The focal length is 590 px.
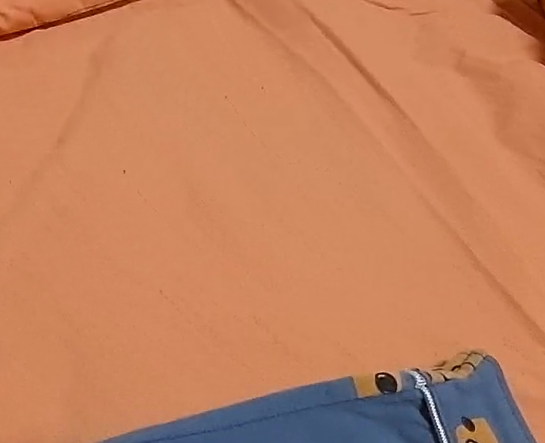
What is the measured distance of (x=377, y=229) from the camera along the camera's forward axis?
25.4cm

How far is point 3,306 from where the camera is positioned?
19.5 cm

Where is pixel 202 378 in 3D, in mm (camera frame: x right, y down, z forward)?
(-24, 53, 195)

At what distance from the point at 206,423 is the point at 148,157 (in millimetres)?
124

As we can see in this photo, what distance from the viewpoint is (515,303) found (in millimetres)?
246

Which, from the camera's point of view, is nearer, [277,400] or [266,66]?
[277,400]

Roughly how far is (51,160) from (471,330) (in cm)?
18.9

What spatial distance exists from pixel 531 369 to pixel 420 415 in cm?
7.1

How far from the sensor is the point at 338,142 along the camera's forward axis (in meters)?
0.28

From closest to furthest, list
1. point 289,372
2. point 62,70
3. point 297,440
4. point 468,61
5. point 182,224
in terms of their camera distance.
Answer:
point 297,440, point 289,372, point 182,224, point 62,70, point 468,61

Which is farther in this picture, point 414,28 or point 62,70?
point 414,28

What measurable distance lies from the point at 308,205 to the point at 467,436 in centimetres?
11.6

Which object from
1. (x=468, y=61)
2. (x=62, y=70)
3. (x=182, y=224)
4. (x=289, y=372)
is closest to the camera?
(x=289, y=372)

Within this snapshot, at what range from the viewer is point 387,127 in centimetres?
29.8

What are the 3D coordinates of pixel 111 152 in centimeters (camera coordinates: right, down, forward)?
(-6.9, -3.1, 25.0)

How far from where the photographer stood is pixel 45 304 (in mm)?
199

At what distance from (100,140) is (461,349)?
0.578ft

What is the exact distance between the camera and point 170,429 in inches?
6.68

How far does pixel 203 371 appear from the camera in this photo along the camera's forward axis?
197 mm

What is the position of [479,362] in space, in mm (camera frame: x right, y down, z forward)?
(78, 51, 208)

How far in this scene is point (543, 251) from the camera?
0.27m

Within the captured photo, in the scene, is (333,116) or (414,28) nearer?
(333,116)

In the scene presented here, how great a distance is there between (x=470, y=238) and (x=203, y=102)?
14.0 cm
